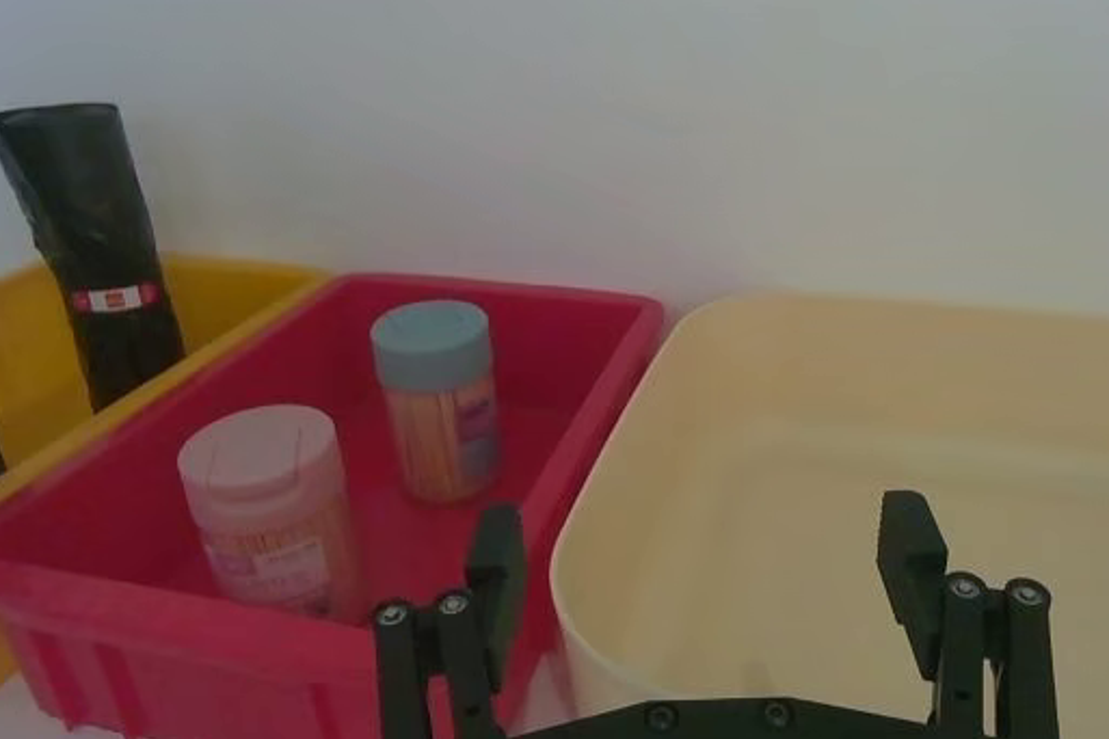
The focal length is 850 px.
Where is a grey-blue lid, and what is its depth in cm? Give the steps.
Location: (433, 346)
Endpoints: (375, 354), (488, 339)
Size in the image = sqrt((488 - 375)^2 + (354 - 339)^2) = 114 px
Real size ≈ 4.5 cm
Distance = focal length * real size / size in the image = 850 * 4.5 / 114 = 33.6 cm
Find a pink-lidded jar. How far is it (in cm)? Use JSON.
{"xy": [260, 467], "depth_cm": 26.5}
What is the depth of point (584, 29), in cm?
37.6
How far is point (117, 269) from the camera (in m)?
0.391
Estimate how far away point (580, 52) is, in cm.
38.1
